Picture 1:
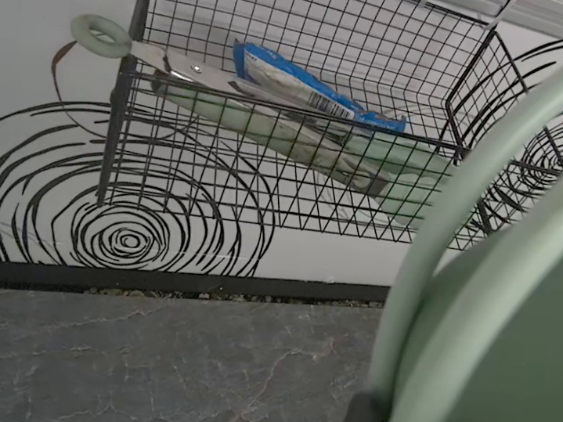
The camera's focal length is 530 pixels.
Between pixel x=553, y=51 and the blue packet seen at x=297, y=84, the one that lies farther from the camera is pixel x=553, y=51.
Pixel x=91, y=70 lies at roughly 48.3 centimeters from the camera.
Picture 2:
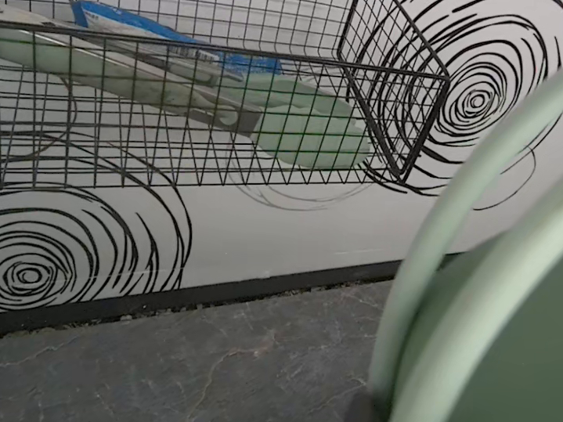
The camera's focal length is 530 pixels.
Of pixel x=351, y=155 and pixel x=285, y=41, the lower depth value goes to pixel x=351, y=155.
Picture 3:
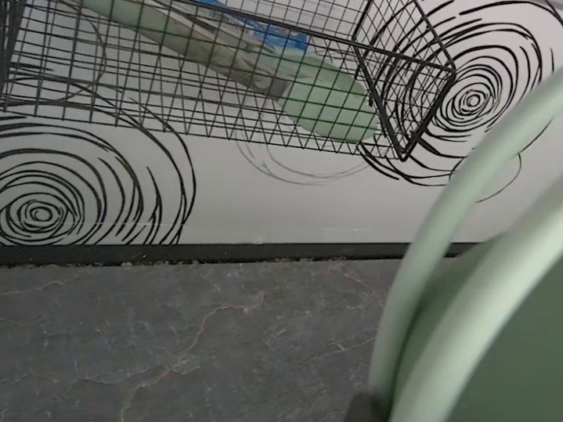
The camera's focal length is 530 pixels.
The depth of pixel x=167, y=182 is 63.9 centimeters.
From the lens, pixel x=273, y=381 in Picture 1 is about 60.0 centimeters away.
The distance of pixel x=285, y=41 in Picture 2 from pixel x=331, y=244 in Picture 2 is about 30.3 centimeters.
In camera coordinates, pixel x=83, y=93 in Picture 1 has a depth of 50.0 centimeters.
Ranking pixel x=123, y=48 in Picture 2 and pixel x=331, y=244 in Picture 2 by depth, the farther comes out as pixel x=331, y=244 in Picture 2.
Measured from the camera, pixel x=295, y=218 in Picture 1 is 63.6 centimeters away.
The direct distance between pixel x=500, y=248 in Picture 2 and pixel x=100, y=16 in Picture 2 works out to 31.4 centimeters.
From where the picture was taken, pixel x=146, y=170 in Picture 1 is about 56.7 centimeters away.
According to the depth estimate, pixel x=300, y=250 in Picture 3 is 73.7 centimeters from the camera.
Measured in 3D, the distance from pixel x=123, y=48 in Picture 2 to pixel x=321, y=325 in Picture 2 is 44.9 centimeters.
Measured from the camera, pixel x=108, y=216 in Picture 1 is 61.3 centimeters away.
